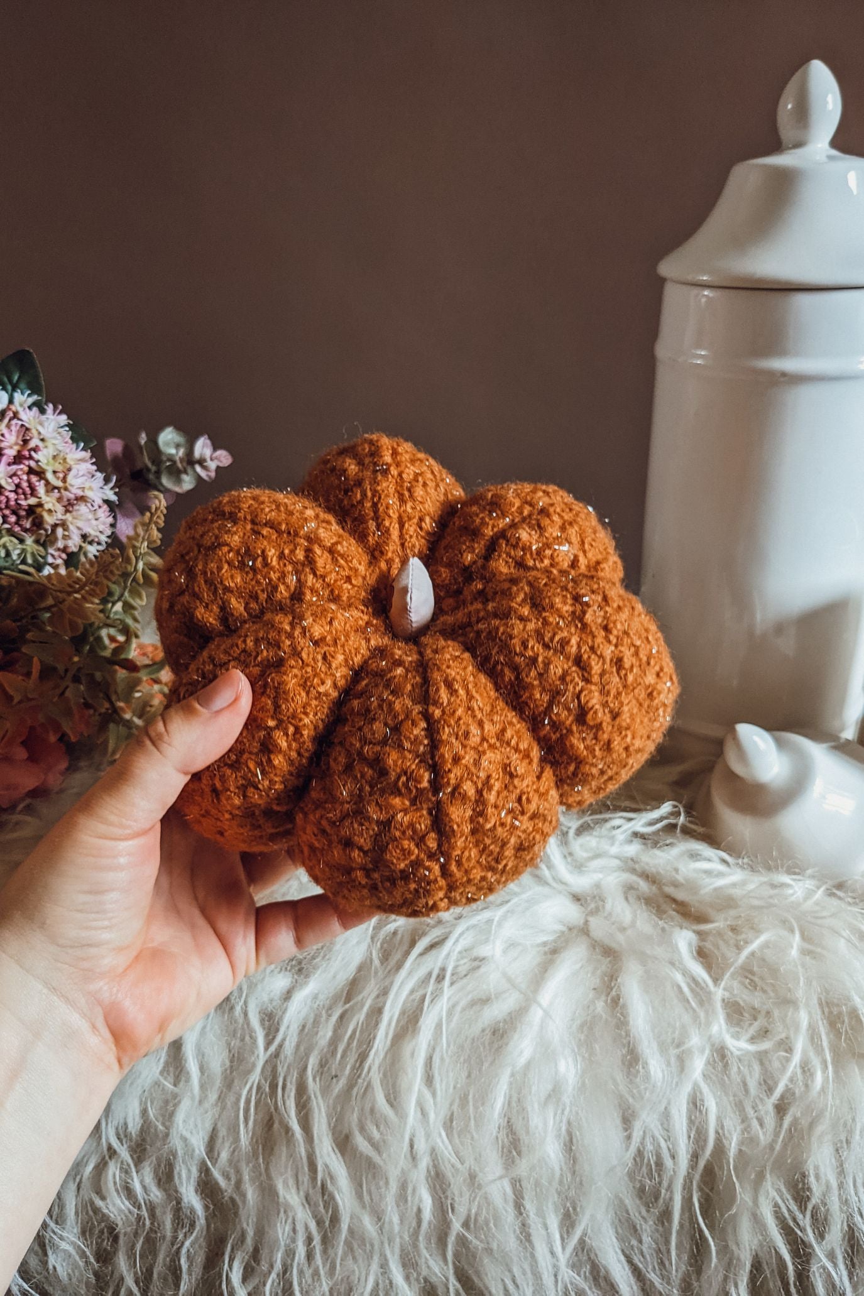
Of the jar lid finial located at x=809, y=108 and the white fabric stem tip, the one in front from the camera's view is the white fabric stem tip.
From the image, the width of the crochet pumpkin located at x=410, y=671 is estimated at 0.140 metres.
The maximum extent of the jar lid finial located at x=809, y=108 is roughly 0.034 metres.
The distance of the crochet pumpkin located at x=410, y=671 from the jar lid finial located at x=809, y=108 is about 0.292 metres.
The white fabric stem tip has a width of 0.012 metres.
